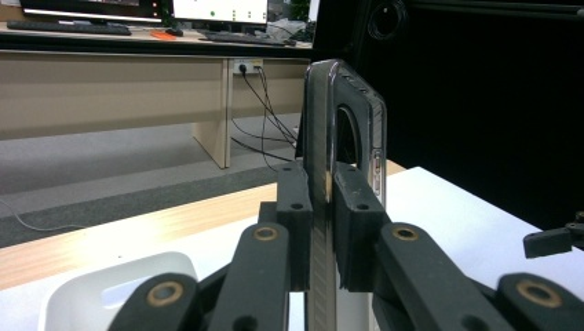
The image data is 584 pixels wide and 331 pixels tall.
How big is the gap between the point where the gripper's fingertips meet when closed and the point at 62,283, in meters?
0.194

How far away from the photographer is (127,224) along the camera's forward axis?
0.431m

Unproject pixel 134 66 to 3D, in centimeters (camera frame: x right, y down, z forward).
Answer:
(-71.1, -44.6, 134.7)

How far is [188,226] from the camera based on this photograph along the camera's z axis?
44.0cm

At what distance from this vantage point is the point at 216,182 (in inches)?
68.06

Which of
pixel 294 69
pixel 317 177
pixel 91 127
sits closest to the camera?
pixel 317 177

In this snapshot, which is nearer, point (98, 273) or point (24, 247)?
point (98, 273)

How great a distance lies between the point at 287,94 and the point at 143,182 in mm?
964

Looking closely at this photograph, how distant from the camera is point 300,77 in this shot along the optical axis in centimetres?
179.9

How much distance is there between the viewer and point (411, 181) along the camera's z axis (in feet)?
1.955

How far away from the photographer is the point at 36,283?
31.0 cm

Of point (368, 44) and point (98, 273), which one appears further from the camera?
point (368, 44)

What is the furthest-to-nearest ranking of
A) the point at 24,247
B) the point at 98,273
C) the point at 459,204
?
the point at 459,204 → the point at 24,247 → the point at 98,273

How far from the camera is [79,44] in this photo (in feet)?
2.852

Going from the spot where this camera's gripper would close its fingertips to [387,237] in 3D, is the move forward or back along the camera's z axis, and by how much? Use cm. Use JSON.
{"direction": "back", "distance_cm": 4.3}

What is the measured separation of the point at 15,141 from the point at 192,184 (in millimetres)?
1238

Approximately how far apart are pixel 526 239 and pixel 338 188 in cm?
31.3

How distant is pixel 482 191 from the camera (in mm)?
1105

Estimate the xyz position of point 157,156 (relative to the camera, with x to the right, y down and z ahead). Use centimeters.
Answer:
(-85.9, -5.5, 192.4)

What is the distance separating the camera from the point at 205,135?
1966 millimetres

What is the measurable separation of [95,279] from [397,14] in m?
1.326

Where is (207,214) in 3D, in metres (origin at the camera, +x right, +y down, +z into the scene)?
(-0.131, 0.078, 0.470)

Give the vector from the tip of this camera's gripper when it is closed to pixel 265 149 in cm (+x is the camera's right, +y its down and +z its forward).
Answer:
(-19.3, -11.7, 202.7)

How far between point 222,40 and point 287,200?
152.6 cm

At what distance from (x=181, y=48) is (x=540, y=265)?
111.7 cm

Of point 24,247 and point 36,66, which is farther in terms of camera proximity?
point 36,66

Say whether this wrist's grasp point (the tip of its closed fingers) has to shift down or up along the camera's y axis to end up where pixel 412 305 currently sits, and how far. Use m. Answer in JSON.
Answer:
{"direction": "down", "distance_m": 0.019}
